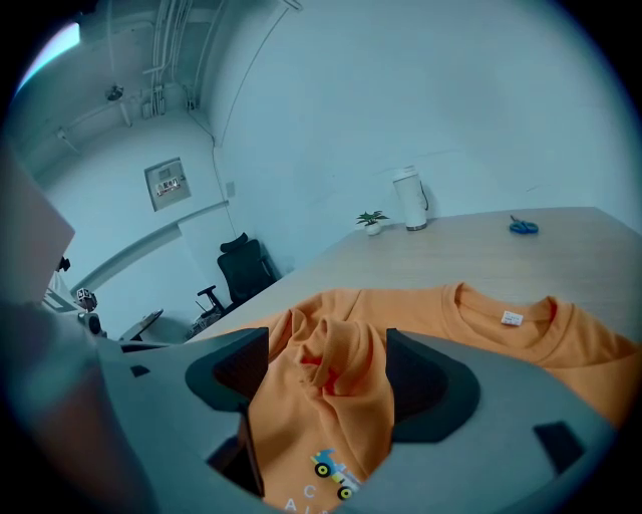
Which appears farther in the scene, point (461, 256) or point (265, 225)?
point (265, 225)

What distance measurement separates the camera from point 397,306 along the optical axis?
0.178m

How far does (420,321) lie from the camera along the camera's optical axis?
5.65 inches

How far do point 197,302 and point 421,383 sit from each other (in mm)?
2081

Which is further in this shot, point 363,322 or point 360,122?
point 360,122

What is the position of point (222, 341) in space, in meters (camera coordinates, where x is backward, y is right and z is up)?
(-0.061, -0.050, -0.042)

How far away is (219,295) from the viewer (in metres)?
1.577

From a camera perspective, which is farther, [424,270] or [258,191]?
[258,191]

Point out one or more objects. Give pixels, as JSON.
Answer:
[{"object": "neck label", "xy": [512, 318]}, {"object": "chest", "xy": [339, 440]}]

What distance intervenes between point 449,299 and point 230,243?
1.849m

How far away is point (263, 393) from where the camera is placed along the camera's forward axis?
128mm

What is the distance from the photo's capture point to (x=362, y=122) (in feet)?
1.503

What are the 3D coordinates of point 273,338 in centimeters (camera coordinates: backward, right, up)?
(-19.3, -6.9, -11.5)

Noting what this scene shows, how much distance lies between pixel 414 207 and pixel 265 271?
1454 mm

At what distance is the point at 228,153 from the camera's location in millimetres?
1281

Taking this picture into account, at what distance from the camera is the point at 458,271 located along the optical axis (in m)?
0.200

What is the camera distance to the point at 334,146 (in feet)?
1.914
